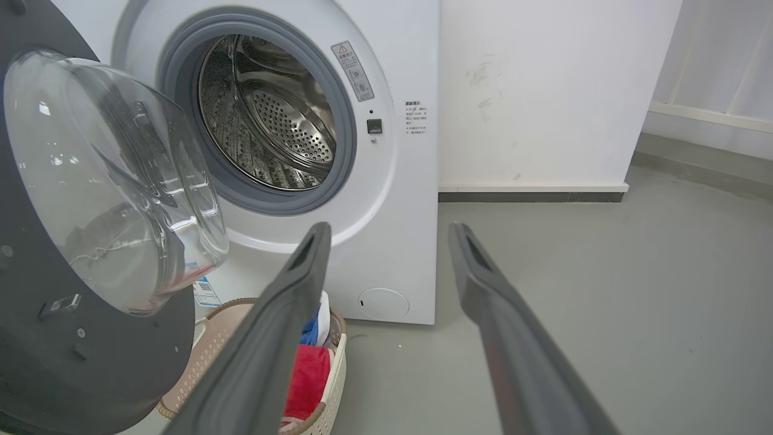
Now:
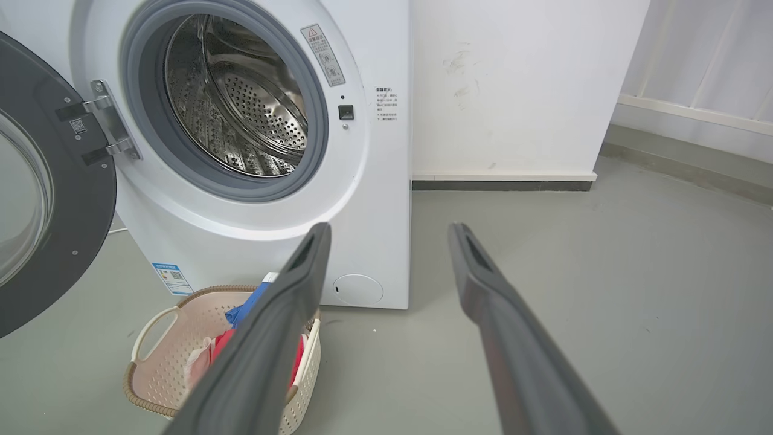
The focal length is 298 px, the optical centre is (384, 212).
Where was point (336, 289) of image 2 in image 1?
[361, 302]
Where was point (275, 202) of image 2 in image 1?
[302, 215]
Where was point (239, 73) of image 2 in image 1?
[267, 90]
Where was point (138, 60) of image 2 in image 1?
[175, 79]
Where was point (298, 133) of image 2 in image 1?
[322, 146]
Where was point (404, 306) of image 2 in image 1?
[431, 321]
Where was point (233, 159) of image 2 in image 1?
[260, 173]
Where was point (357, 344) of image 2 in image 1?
[381, 359]
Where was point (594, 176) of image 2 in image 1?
[626, 187]
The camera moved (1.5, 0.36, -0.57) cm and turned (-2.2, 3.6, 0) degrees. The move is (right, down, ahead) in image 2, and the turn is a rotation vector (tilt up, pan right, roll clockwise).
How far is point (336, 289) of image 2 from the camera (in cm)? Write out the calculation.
Match in image 1: (361, 302)
Lens distortion: small
With the camera's turn undone = (361, 302) rotated by (2.2, -3.6, 0) degrees = (342, 290)
Shift in x = 342 - 336 = 6 px, too small to triangulate
Estimated depth ~ 67.4 cm
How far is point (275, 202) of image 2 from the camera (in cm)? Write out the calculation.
Match in image 1: (302, 215)
Lens distortion: small
With the camera's turn undone = (302, 215) rotated by (2.2, -3.6, 0) degrees = (281, 203)
Shift in x = 281 - 275 = 6 px, too small to triangulate
Estimated depth ~ 57.0 cm
